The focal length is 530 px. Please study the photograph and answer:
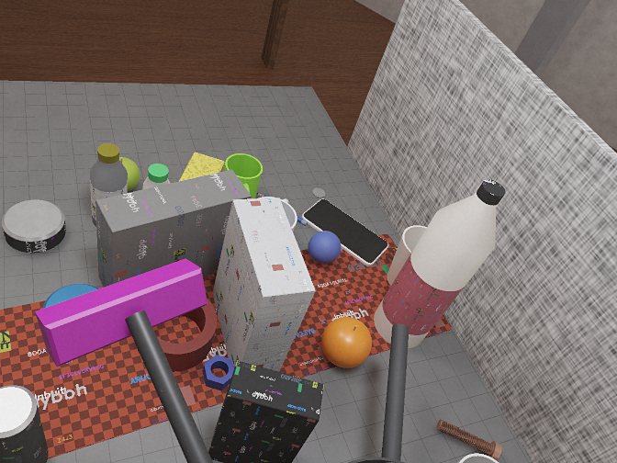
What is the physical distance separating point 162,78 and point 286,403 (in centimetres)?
239.2

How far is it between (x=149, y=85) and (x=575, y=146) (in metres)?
0.84

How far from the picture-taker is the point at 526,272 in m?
0.97

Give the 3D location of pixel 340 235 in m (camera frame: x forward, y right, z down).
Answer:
(0.968, 0.057, 0.008)

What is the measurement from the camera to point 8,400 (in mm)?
514

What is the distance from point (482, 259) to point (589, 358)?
0.33 metres

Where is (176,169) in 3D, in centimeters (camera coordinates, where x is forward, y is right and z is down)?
(98.7, -24.6, -11.5)

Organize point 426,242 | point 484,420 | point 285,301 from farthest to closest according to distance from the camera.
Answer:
point 484,420 > point 426,242 > point 285,301

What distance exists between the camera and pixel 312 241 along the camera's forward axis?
0.89 meters

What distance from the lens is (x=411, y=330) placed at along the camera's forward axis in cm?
80.8

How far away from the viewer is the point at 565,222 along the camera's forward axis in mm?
889

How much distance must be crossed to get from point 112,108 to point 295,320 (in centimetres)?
65.8

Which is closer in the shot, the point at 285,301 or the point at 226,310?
the point at 285,301

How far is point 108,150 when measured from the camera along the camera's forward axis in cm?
76.5

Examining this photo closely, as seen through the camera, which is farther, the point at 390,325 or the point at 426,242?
the point at 390,325

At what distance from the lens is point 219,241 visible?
0.79 meters

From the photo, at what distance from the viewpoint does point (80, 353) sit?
282 millimetres

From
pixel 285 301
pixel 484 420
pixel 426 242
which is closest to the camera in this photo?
pixel 285 301

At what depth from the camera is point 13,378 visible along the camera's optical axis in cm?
65.9

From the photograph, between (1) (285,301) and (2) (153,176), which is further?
(2) (153,176)

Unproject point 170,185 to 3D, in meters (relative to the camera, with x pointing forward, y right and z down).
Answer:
(0.725, -0.189, -0.063)

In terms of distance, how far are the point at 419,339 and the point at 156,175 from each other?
0.48m

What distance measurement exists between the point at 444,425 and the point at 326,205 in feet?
1.46
